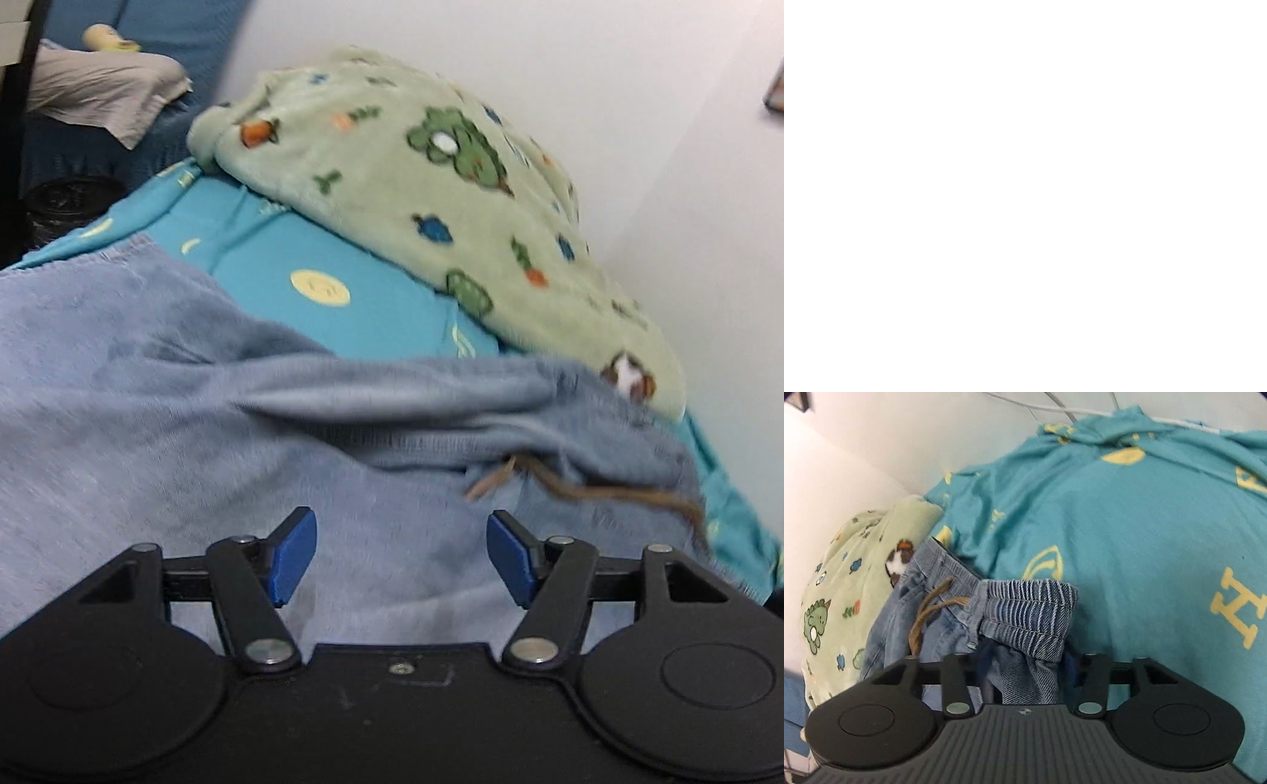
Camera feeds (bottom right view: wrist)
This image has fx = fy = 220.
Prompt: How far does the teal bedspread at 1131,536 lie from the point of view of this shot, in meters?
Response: ~0.163 m

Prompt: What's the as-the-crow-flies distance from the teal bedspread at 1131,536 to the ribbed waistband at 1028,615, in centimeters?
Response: ~10.5 cm

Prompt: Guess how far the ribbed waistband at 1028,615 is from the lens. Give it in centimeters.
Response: ~13.1 cm

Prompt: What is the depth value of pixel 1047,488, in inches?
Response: ~10.4 in

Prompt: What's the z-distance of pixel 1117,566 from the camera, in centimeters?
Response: ~15.9 cm

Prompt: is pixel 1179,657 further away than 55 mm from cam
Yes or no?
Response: yes

